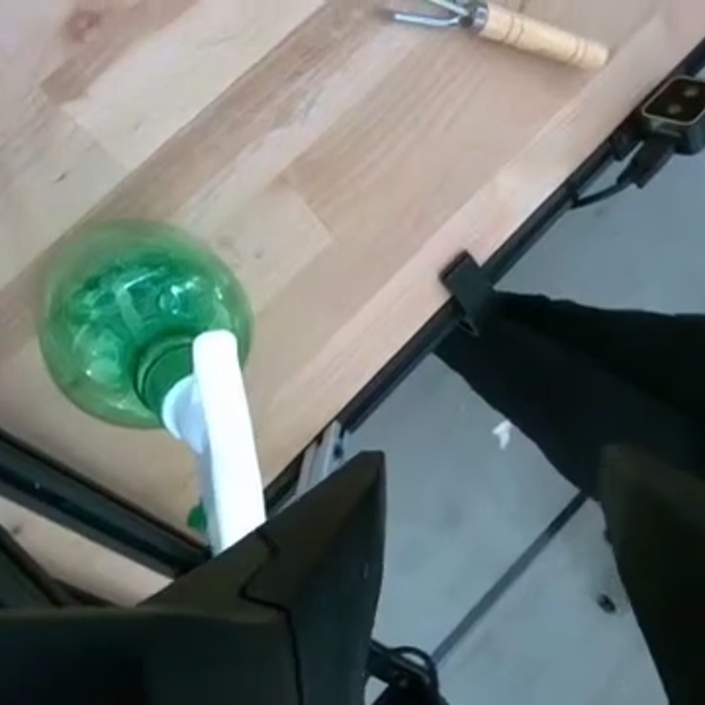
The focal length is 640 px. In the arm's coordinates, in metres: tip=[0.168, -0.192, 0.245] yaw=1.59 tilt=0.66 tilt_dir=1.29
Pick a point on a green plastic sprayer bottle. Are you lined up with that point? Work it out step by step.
Green plastic sprayer bottle: at (143, 333)
Going straight down, the gripper lands at: (128, 179)
Error right in the image ≈ -0.021 m (measured parallel to the ground, though from here the point appears right of the landing spot)
Error up in the image ≈ -0.043 m
Image right, in the arm's axes = (cos(yaw), sin(yaw)) = (cos(1.59), sin(1.59)) = (-0.019, 1.000)
Image up, in the arm's axes = (-sin(yaw), cos(yaw)) = (-1.000, -0.019)
Move = error right · image right + error up · image up = -0.021 · (-0.019, 1.000) + (-0.043) · (-1.000, -0.019) = (0.043, -0.020) m
Goal = tip + move = (0.168, -0.192) + (0.043, -0.020) = (0.211, -0.212) m
Distance to move = √(0.043² + (-0.020)²) = 0.047 m
Lined up (within 0.02 m)? 0.047 ≥ 0.02, so no
